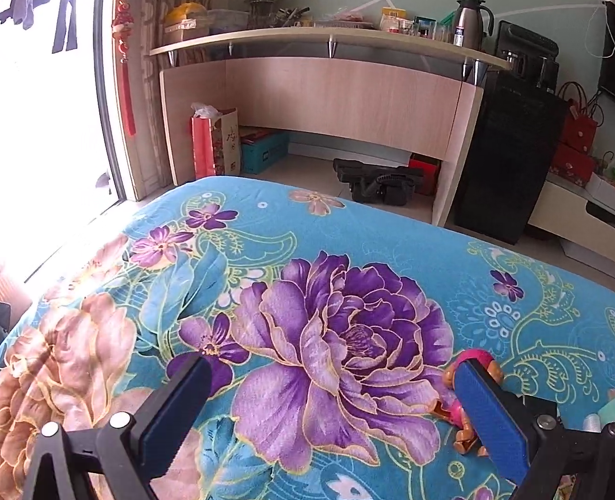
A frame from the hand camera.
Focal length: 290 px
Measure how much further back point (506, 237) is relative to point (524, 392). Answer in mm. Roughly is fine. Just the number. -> 914
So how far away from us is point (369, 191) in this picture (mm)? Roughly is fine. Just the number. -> 1034
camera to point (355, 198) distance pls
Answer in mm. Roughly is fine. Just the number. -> 1242
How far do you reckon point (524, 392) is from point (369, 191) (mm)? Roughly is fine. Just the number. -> 922
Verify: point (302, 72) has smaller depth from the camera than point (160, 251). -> Nope
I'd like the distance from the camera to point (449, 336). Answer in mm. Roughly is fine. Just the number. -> 228
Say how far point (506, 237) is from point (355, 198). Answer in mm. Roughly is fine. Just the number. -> 719
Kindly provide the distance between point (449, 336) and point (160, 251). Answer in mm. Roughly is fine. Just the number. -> 311
